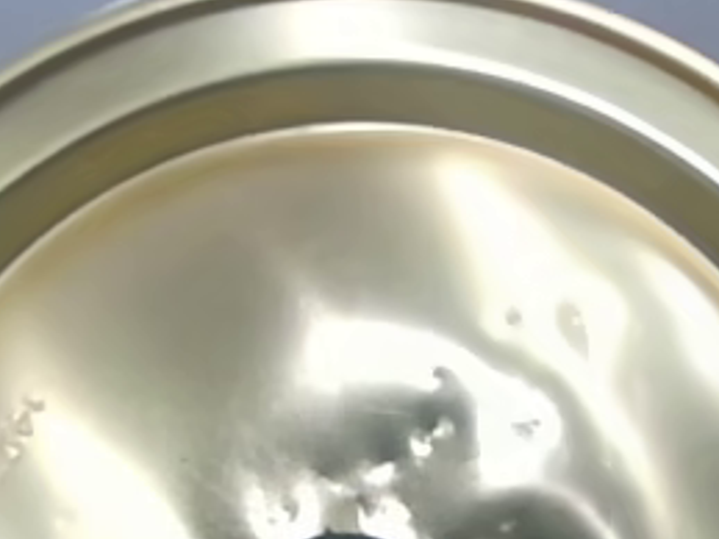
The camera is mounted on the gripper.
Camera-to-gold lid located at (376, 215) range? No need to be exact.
Around 152 mm

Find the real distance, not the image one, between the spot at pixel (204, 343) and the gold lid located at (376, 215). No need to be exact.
Around 30 mm

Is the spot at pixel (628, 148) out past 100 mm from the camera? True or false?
True

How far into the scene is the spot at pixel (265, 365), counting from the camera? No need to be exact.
Around 150 mm

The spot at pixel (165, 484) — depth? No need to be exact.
Around 148 mm

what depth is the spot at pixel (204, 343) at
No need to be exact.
Around 152 mm

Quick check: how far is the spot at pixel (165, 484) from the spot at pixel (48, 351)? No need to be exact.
Around 25 mm

